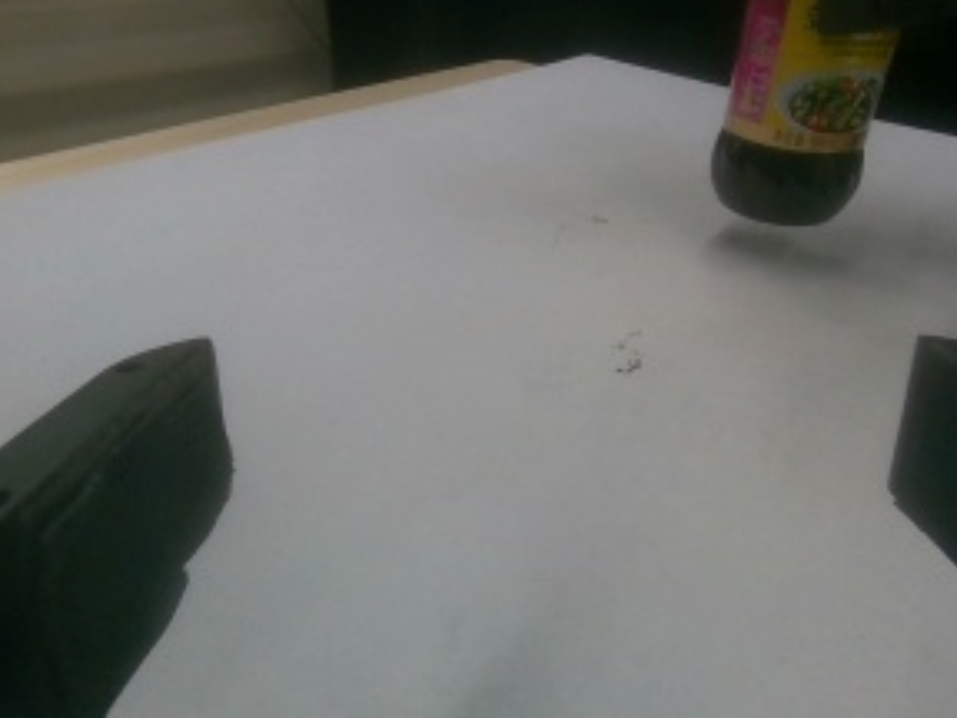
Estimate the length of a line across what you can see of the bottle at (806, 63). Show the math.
True span ≈ 5.7 cm
Opposite edges: (739, 49), (882, 80)
Span in the image = sqrt((882 - 739)^2 + (80 - 49)^2) = 146 px
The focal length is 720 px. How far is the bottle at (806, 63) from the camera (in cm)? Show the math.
Distance from the camera = focal length * true span / span in the image = 720 * 5.7 / 146 = 28.1 cm
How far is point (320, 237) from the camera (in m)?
0.34
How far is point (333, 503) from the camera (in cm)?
20.1
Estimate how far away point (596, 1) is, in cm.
101.3
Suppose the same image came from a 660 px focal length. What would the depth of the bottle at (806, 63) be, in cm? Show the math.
Distance from the camera = focal length * true span / span in the image = 660 * 5.7 / 146 = 25.8 cm
